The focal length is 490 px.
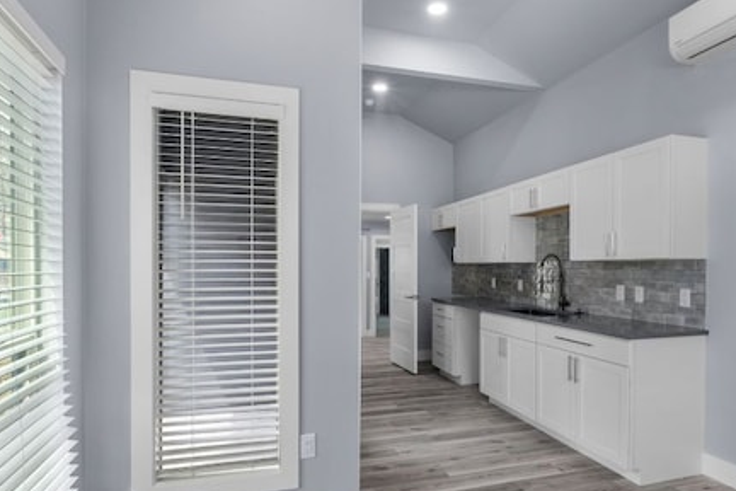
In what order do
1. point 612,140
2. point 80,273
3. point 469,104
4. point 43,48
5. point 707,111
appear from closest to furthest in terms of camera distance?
point 43,48 < point 80,273 < point 707,111 < point 612,140 < point 469,104

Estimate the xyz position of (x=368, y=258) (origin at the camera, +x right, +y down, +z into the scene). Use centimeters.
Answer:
(4, 28, 961)

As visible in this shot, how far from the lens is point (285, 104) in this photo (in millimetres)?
2404

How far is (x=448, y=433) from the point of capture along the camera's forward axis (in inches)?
148

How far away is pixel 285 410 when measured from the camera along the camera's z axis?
2330 mm

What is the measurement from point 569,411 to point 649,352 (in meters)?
0.76

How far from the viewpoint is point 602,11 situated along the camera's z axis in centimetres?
364

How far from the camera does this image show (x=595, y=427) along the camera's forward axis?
308 centimetres

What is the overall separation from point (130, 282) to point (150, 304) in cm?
13

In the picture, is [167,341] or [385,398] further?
[385,398]

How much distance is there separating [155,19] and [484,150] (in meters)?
4.47

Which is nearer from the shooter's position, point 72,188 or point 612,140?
point 72,188

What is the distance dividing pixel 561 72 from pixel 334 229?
3.22m

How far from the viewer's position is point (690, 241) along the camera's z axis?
2.98 m

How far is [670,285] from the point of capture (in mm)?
3289

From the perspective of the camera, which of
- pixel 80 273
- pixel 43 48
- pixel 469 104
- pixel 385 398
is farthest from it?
pixel 469 104

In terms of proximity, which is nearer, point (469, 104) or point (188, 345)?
point (188, 345)

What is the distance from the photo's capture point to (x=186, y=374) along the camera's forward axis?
7.42 feet

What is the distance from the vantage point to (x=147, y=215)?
7.32 feet

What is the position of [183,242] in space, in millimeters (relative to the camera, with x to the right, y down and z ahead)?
(-829, -3, 2288)

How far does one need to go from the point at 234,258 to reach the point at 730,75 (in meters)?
3.08

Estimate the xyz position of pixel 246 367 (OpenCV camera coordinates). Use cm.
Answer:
(-57, 58, 232)

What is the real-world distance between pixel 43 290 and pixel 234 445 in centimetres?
103
